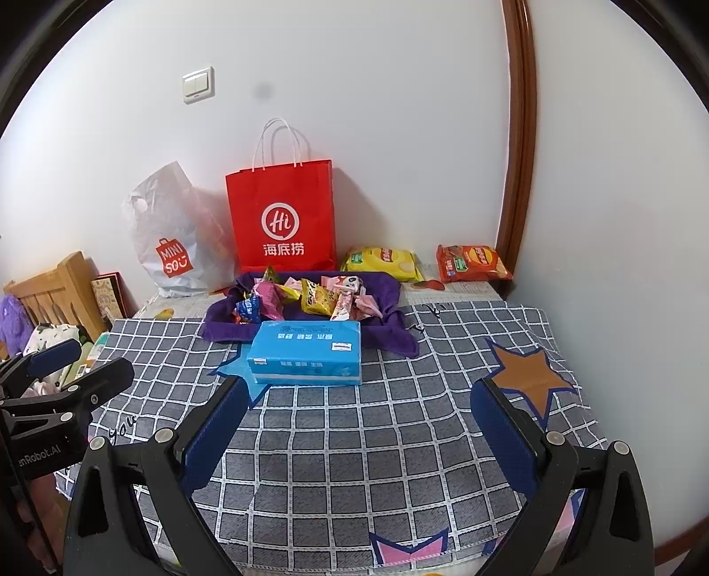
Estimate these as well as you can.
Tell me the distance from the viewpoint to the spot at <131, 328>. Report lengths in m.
0.441 m.
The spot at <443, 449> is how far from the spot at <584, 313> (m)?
0.411 m.
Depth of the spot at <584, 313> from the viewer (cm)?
41.6 cm.
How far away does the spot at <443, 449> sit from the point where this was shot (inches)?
10.9 in.
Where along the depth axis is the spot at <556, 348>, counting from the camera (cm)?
46.4 cm.
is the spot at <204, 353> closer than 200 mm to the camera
No.
